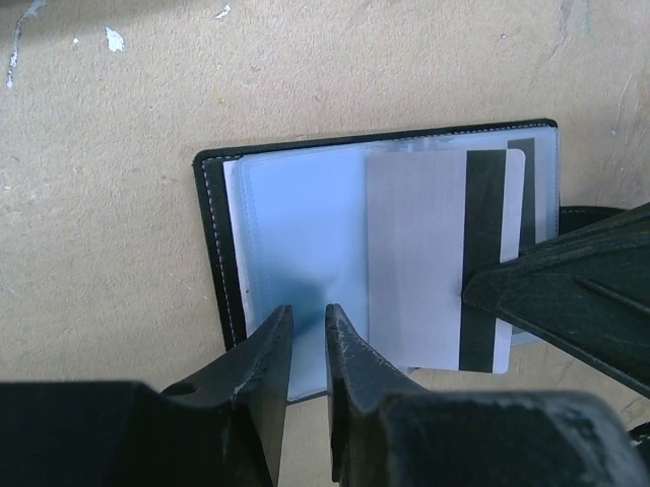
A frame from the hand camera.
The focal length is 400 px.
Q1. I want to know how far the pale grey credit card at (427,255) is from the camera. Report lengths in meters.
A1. 0.147

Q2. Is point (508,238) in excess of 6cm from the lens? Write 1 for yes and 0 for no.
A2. 1

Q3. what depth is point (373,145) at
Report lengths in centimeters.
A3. 15.3

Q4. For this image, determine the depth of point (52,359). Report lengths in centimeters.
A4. 13.4

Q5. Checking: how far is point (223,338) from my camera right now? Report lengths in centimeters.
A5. 15.0

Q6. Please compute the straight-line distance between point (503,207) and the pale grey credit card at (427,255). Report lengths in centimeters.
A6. 3.1

